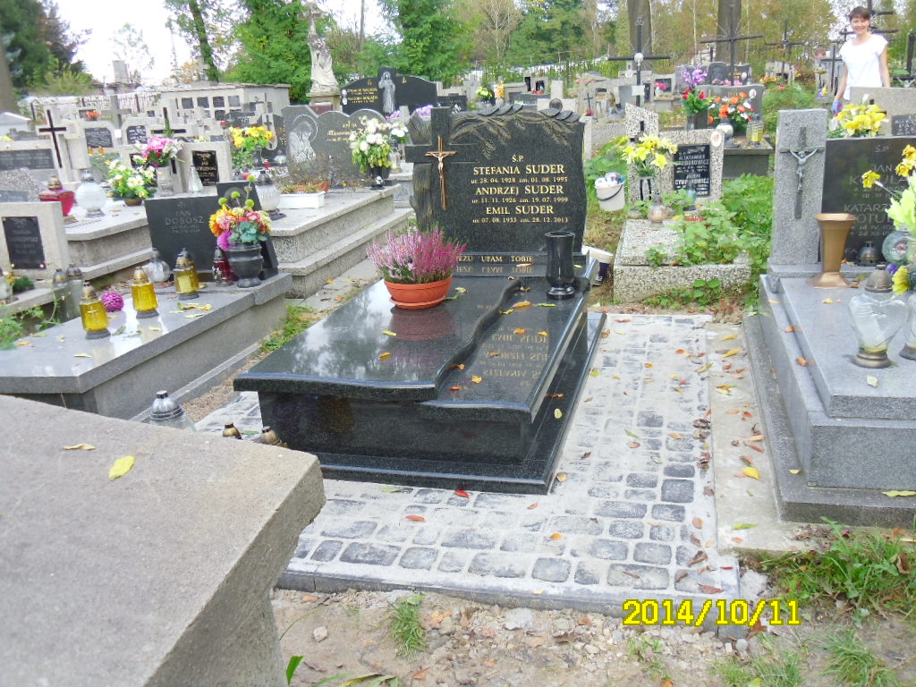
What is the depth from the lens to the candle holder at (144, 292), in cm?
360.5
